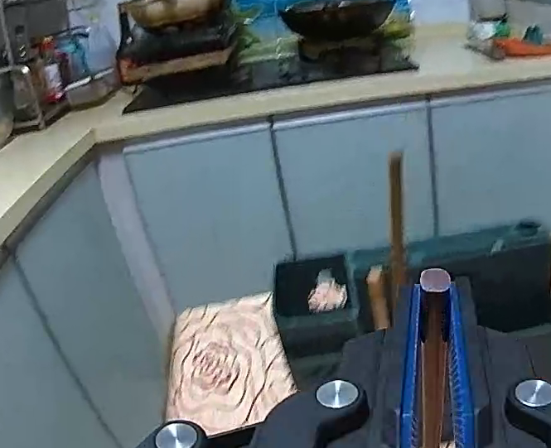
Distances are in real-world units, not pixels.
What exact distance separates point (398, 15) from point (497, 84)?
1.904ft

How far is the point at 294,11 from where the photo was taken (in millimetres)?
1211

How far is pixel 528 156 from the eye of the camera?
1.162 m

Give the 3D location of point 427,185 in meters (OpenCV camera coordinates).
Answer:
(0.368, -0.092, 1.203)

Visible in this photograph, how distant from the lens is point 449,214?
1241mm

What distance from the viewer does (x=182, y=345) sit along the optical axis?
58.2 centimetres

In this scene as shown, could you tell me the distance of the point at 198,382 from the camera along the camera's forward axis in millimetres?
524

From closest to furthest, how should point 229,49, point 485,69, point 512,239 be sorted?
point 512,239 < point 485,69 < point 229,49

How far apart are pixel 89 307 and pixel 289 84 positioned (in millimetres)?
689

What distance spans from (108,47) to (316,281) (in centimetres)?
139.4

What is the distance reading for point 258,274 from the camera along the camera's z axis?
1329mm

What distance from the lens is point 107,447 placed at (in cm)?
96.0

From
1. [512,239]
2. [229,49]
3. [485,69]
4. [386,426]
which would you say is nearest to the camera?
[386,426]

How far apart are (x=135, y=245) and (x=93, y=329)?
306 mm

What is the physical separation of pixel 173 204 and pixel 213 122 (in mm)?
231

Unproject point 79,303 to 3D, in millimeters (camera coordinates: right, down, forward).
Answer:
(-419, 168, 1009)

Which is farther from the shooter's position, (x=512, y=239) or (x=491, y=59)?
(x=491, y=59)

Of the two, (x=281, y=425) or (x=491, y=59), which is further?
(x=491, y=59)

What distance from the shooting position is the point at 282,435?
0.072m

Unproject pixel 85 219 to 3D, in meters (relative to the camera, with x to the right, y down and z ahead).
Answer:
(-0.438, 0.000, 1.112)

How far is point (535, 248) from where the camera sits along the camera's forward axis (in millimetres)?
339

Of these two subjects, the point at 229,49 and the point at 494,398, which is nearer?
the point at 494,398

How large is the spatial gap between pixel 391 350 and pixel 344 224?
1.171 m
